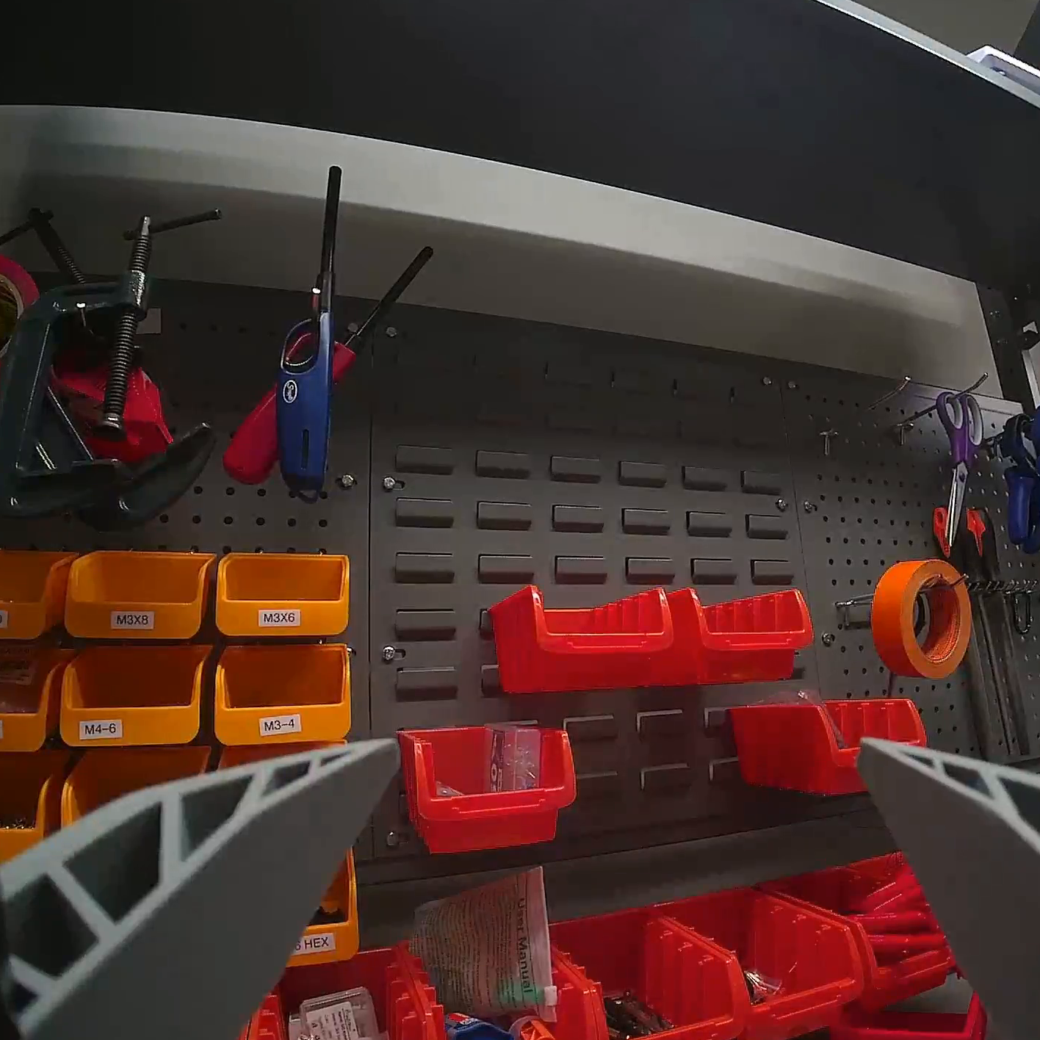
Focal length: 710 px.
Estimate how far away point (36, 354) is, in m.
0.421
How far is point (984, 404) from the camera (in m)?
0.969
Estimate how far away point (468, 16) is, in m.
0.550
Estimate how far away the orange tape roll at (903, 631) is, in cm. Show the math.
Real span ≈ 11.3 cm
Opposite edges: (922, 560), (922, 677)
Apparent span = 677 − 560 = 117 px
Distance = focal length × real span / apparent span = 710 × 11.3 / 117 = 68.6 cm
